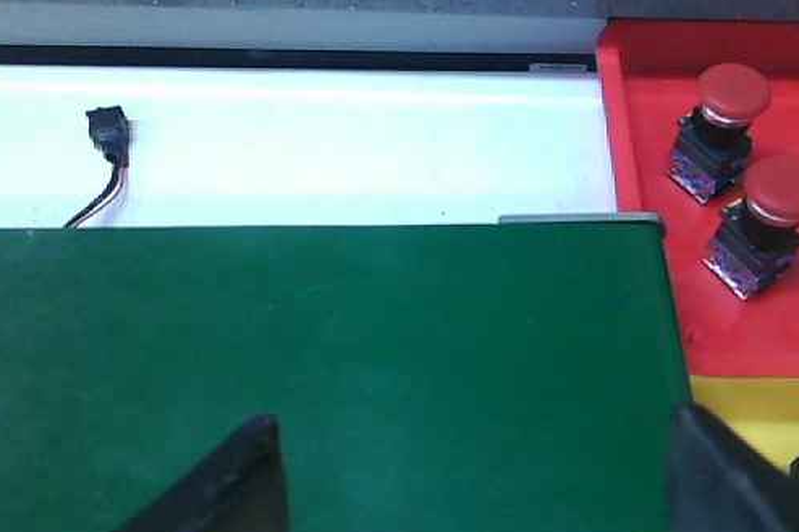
**Question:** How broad is the red-capped button at (731, 89)? (Unit: cm) Tell me briefly.
**Answer:** Approximately 3.5 centimetres.

